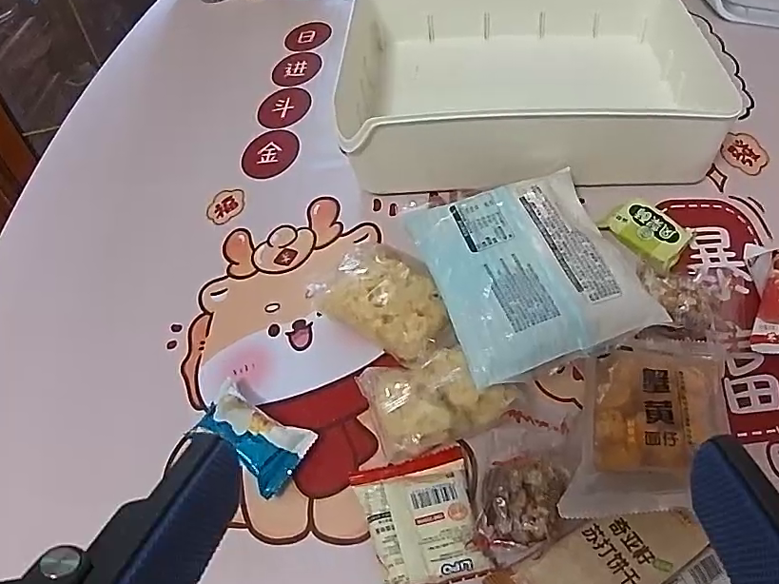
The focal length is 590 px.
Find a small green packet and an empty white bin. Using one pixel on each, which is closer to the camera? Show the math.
Small green packet: pixel (644, 234), depth ≈ 42.0 cm
Empty white bin: pixel (531, 82), depth ≈ 54.9 cm
Comparison: 42.0 < 54.9
Closer to the camera: small green packet
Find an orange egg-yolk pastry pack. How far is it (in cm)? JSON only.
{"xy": [644, 412], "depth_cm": 31.1}
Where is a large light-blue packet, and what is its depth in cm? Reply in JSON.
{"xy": [531, 283], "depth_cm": 35.3}
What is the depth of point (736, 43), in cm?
60.2
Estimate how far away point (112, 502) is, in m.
0.328
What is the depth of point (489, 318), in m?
0.339
